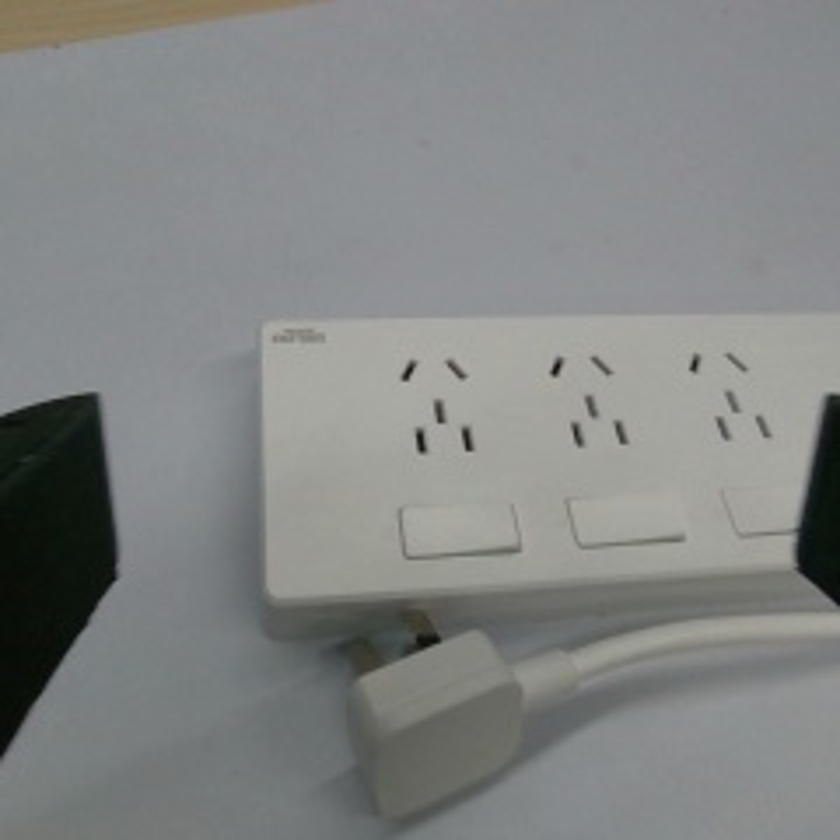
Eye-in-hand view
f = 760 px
> Provide the 3D position vector of the white power strip in the camera's frame, axes x forward, y right, z down, in m.
[0.204, 0.038, 0.012]
> Give the plug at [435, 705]'s coordinates in the camera frame, in m, with axes x forward, y right, z down.
[0.156, 0.006, 0.059]
